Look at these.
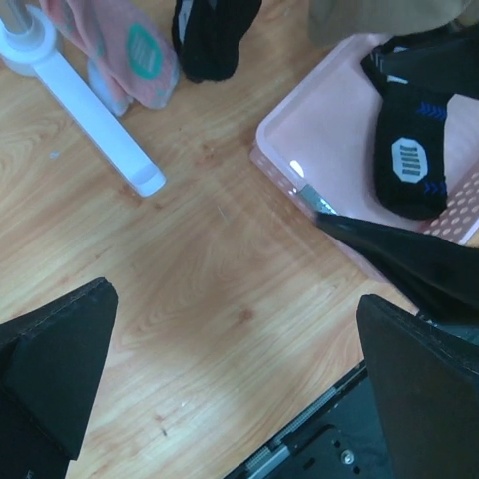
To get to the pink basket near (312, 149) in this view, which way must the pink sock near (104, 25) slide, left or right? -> right
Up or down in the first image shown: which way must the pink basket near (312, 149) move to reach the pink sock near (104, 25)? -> up
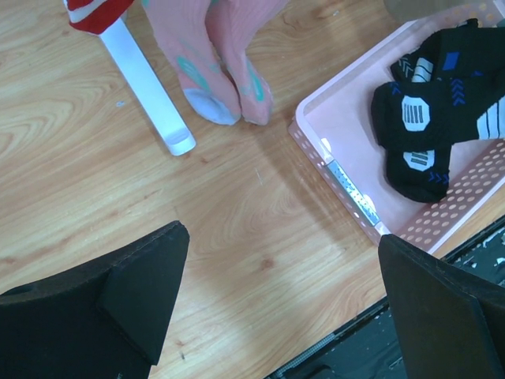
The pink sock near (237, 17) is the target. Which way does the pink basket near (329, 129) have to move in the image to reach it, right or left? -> left
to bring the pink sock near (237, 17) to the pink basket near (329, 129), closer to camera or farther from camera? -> farther
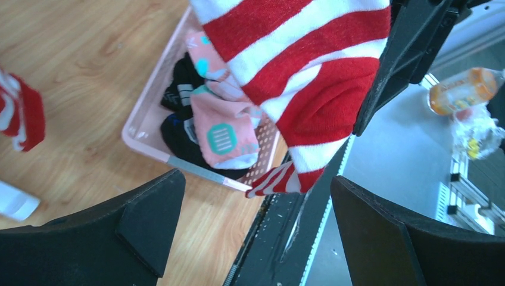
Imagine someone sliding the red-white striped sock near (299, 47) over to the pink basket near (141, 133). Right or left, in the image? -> left
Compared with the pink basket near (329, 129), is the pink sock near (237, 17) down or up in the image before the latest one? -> up
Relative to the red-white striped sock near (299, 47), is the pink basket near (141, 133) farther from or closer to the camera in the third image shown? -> farther
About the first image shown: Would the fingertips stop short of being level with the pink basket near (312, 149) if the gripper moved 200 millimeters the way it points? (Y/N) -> Y
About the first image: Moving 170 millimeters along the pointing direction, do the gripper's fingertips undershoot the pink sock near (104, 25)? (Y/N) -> Y
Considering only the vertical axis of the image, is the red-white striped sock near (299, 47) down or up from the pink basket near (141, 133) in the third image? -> up
